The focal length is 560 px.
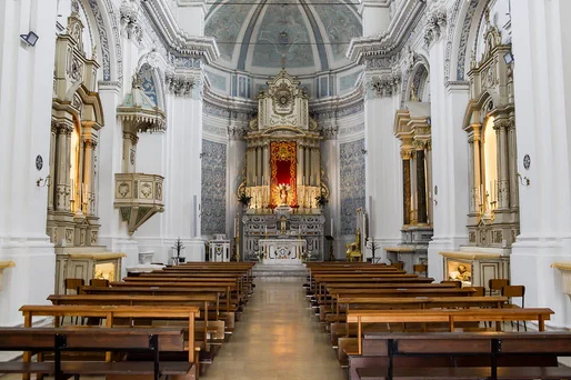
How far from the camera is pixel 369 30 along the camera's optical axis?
20208 mm

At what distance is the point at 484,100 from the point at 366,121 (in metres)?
9.00

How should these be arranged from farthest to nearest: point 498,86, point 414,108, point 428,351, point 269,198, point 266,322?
point 269,198 → point 414,108 → point 498,86 → point 266,322 → point 428,351

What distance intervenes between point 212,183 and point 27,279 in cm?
1611

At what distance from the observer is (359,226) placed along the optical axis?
21767mm

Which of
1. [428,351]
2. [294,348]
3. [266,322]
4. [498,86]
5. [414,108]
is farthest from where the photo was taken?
[414,108]

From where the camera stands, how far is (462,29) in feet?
41.9

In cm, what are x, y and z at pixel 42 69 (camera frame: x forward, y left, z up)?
(817, 354, 176)

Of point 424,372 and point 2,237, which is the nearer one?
point 424,372

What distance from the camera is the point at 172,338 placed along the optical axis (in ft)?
13.6

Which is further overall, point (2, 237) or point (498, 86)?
point (498, 86)

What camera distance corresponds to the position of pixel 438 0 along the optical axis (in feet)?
45.4

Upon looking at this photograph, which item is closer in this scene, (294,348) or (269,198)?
(294,348)

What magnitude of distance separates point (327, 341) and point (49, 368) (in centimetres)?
397

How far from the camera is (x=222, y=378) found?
547cm

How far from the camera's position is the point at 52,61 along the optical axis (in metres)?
8.49

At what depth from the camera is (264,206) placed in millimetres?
24015

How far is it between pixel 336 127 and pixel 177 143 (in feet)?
27.9

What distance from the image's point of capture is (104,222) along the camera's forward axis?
12659 mm

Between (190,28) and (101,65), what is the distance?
25.5 feet

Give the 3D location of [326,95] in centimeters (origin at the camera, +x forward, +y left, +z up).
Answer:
(2566, -185, 434)

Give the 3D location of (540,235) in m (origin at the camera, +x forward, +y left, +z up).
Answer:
(7.78, -3.53, -0.62)

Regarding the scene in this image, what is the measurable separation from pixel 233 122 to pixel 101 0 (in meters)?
12.9
